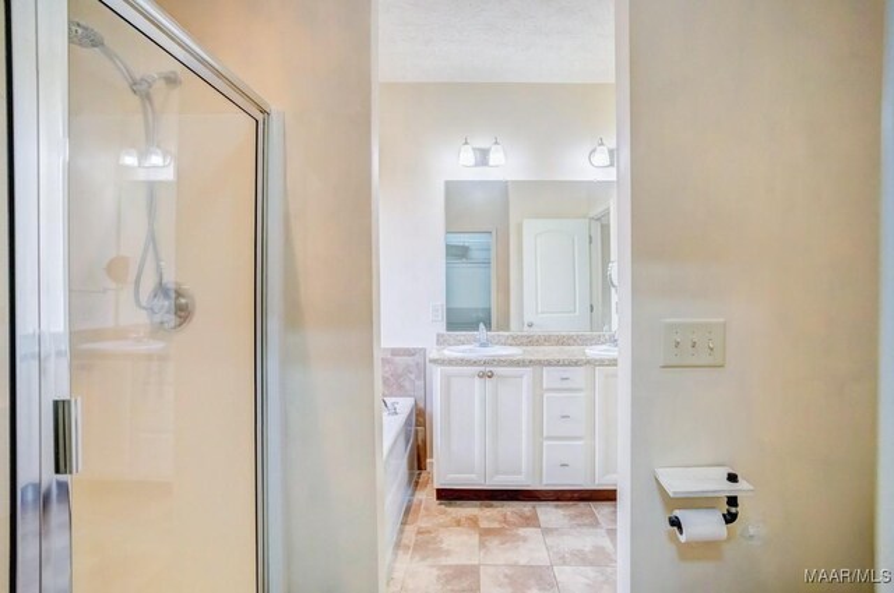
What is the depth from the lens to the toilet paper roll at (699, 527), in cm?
112.8
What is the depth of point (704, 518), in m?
1.142
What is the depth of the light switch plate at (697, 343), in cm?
118.9
